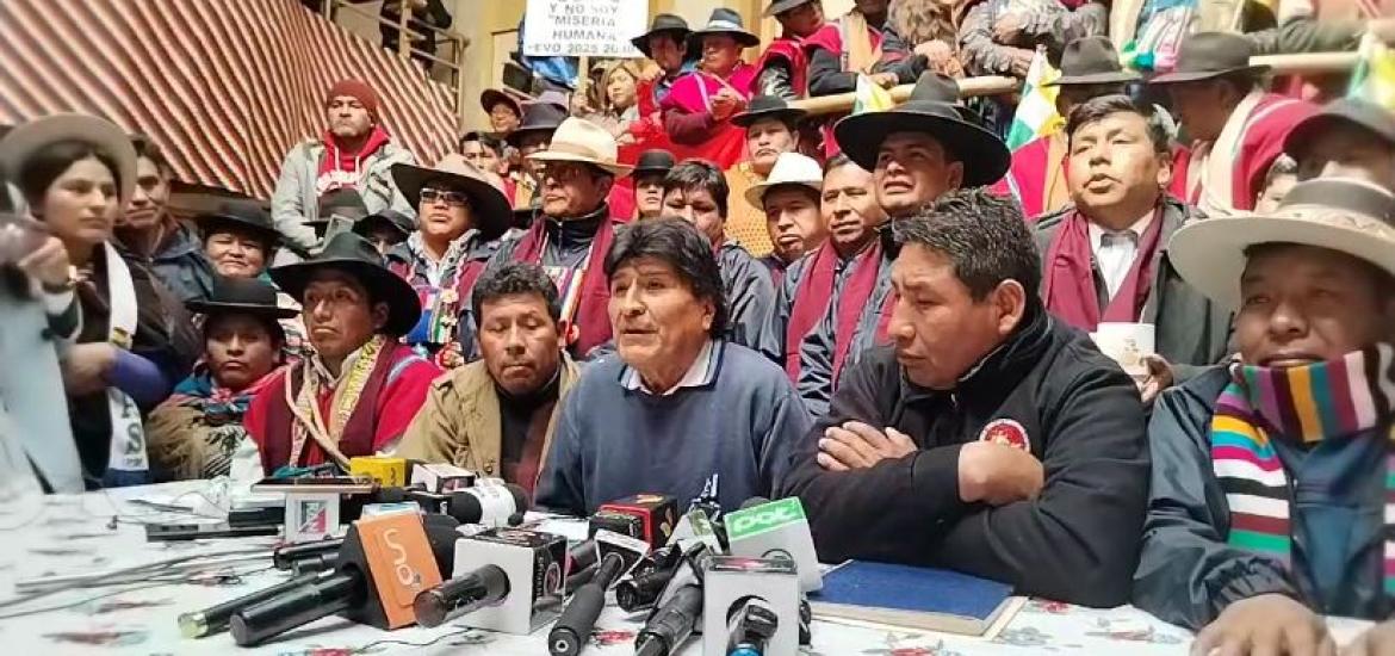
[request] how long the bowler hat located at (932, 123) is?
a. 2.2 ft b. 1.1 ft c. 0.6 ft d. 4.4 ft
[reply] b
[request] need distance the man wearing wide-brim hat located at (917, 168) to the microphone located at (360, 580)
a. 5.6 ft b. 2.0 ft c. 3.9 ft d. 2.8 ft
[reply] a
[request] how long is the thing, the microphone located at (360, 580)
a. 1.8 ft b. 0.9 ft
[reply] b
